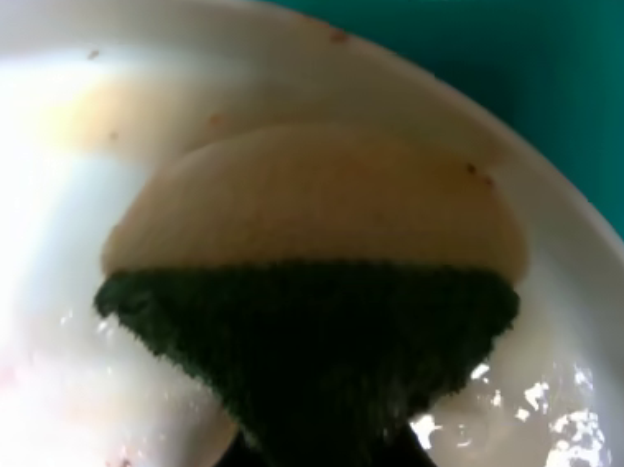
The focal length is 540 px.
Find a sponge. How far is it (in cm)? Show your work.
Position in the image: (316, 252)
Edges: (210, 387), (431, 148)
Span in the image = √((431 - 210)² + (387 - 148)²) = 326 px
True span ≈ 4.4 cm
Distance from the camera = focal length × true span / span in the image = 540 × 4.4 / 326 = 7.3 cm
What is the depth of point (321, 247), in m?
0.068
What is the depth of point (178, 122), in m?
0.083
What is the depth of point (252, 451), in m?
0.061
